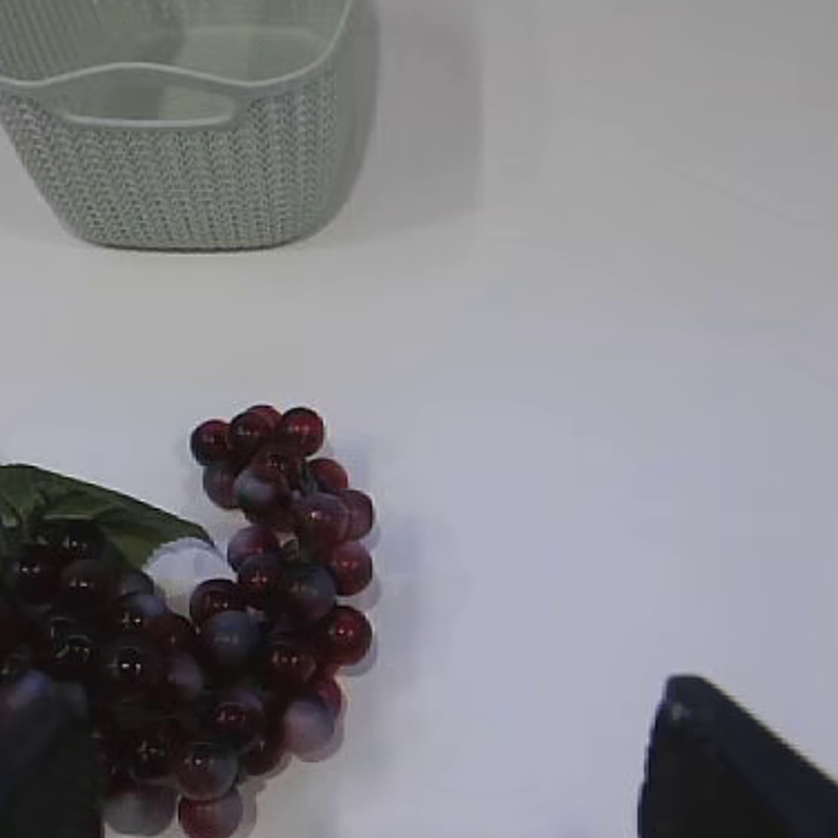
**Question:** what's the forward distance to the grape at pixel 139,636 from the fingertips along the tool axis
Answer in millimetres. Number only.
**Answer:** 167

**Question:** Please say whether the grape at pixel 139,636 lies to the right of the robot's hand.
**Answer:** no

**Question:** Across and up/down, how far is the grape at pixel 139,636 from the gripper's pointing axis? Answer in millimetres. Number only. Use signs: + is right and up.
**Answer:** (-61, -96)

